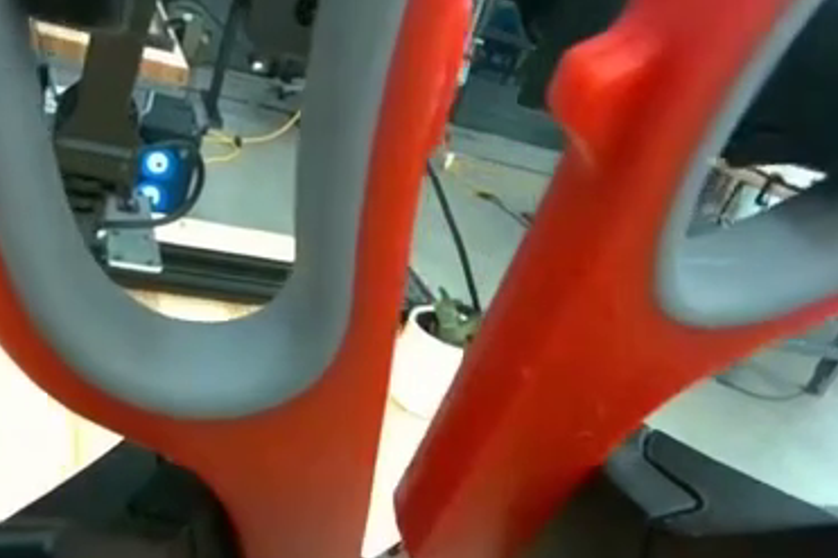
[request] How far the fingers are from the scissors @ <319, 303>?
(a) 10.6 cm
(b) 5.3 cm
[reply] b
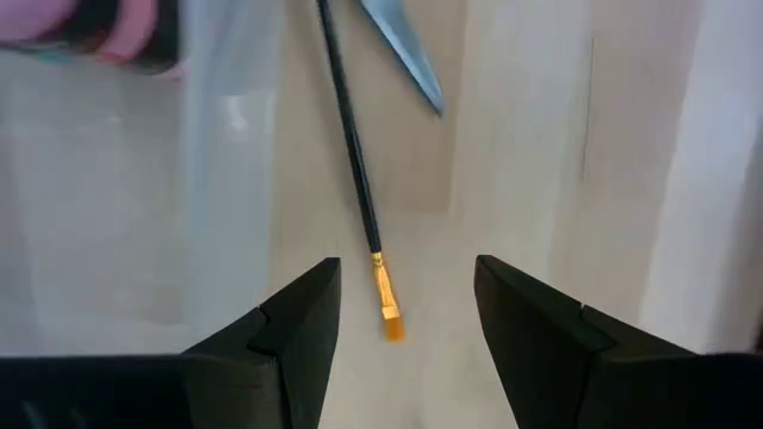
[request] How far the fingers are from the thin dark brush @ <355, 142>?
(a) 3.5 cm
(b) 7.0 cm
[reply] b
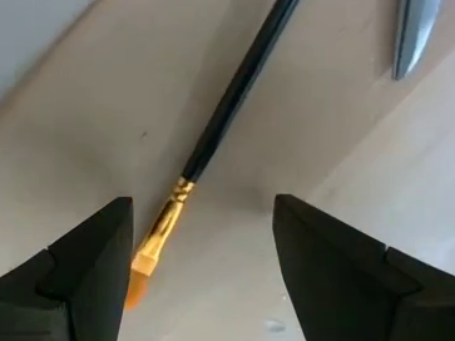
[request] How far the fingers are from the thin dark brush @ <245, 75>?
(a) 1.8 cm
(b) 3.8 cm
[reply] b
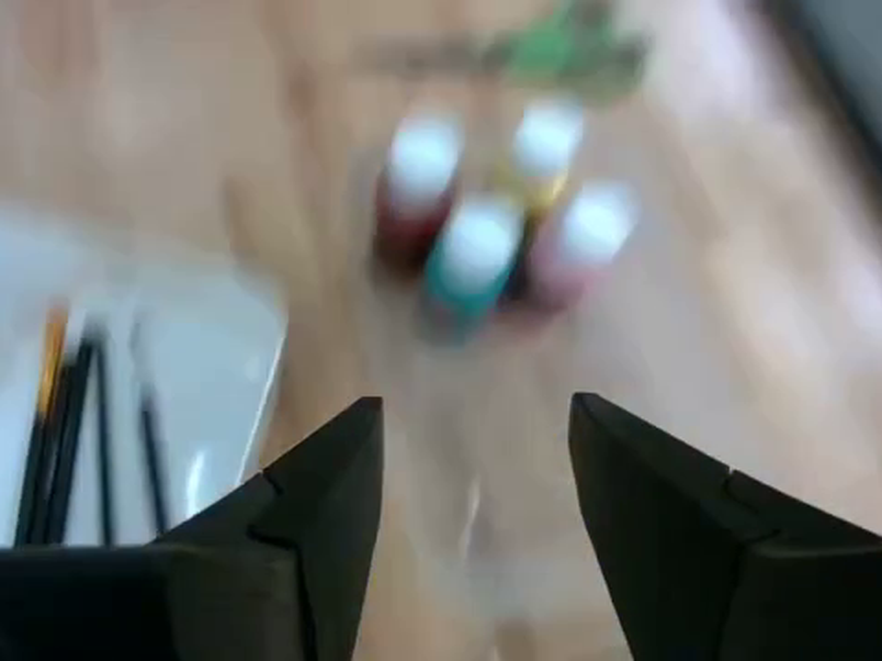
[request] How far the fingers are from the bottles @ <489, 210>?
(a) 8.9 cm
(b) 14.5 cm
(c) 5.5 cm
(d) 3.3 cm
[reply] b
